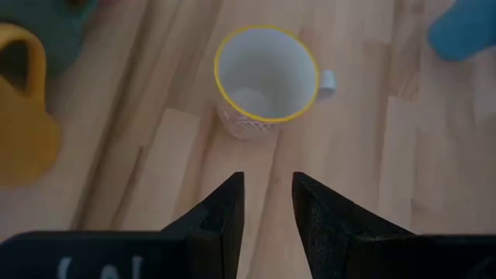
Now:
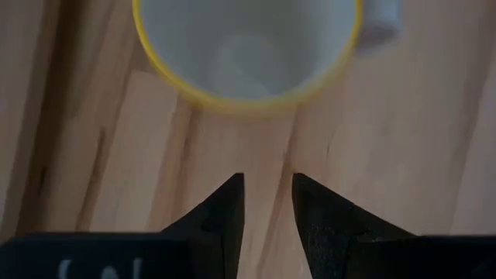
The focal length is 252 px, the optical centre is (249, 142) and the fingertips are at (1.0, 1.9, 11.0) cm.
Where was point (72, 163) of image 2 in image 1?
[114, 174]
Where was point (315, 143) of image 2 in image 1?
[290, 160]
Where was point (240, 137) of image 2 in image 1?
[240, 155]
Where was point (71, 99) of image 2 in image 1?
[118, 127]
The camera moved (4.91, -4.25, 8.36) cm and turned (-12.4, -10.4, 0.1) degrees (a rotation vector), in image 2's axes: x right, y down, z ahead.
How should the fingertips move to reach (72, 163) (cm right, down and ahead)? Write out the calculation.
Same point in image 1: (114, 174)
Lens distortion: small
With the camera's turn undone = (114, 174) rotated by (12.4, 10.4, -0.1) degrees = (169, 119)
Disparity in x = 169 - 72 = 97 px
Pixels from centre = 169 - 249 = -80 px
Depth = (focal length * move right - pixels from centre * move ahead) / disparity = (252 * 4.91 - (-80) * 8.36) / 97 = (1237.32 - (-668.8)) / 97 = 1906.12 / 97 = 19.7 cm
Right of the camera: about -14.1 cm
Down from the camera: about 1.7 cm
Offset = (right, down, depth) - fingertips = (-14.1, 1.7, 19.7) - (1.0, 1.9, 11.0) = (-15.1, -0.2, 8.7) cm
Between the fingers? no
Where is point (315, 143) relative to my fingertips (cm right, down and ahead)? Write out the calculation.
Same point in image 1: (290, 160)
Lens distortion: small
With the camera's turn undone = (290, 160) rotated by (12.4, 10.4, -0.1) degrees = (340, 104)
Disparity in y = 104 - 143 = -39 px
Pixels from centre = 104 - 142 = -38 px
Depth = (focal length * move down - pixels from centre * move ahead) / disparity = (252 * (-4.25) - (-38) * 8.36) / (-39) = (-1071 - (-317.68)) / (-39) = -753.32 / (-39) = 19.3 cm
Right of the camera = (x - centre x) * depth / focal length = (315 - 249) * 19.3 / 252 = 5.1 cm
Down from the camera = (y - centre y) * depth / focal length = (143 - 142) * 19.3 / 252 = 0.1 cm
Offset = (right, down, depth) - fingertips = (5.1, 0.1, 19.3) - (1.0, 1.9, 11.0) = (4.1, -1.8, 8.3) cm
Between the fingers? no
